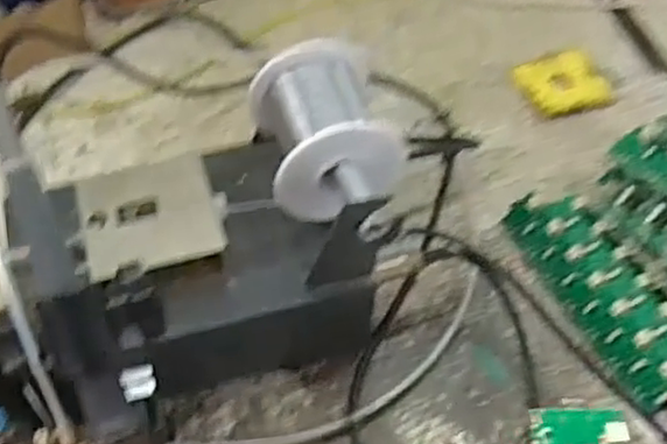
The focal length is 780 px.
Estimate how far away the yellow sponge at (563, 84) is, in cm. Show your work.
Opposite edges: (521, 94), (604, 74)
Real size ≈ 6.0 cm
Size in the image = √((604 − 521)² + (94 − 74)²) = 85 px
Depth = focal length × real size / size in the image = 780 × 6.0 / 85 = 55.1 cm
